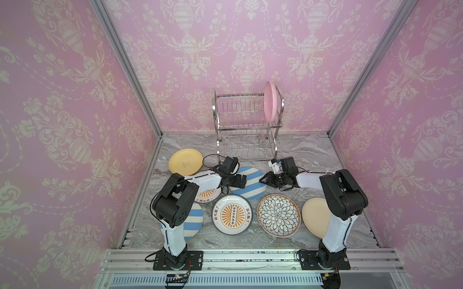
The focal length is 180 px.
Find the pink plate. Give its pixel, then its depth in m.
(272, 101), 0.762 m
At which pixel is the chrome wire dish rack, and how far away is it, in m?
(243, 134), 1.239 m
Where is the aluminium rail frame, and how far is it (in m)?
(248, 269), 0.737 m
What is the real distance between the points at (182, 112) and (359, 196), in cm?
101.0
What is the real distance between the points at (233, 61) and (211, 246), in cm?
88.0
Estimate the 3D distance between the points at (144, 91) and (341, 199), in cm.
108.5
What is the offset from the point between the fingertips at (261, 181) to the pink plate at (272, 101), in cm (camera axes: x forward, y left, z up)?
-22.0, -1.7, 37.9
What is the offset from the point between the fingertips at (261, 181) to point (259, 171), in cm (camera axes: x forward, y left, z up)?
4.6, 0.6, 5.1
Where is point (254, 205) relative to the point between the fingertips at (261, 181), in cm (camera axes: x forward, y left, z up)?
-7.2, 4.4, -11.0
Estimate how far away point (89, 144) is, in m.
0.682
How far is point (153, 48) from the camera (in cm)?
85.3
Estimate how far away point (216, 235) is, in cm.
82.4
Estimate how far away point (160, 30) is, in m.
0.795
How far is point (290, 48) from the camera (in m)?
0.846
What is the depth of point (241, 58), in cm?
88.3
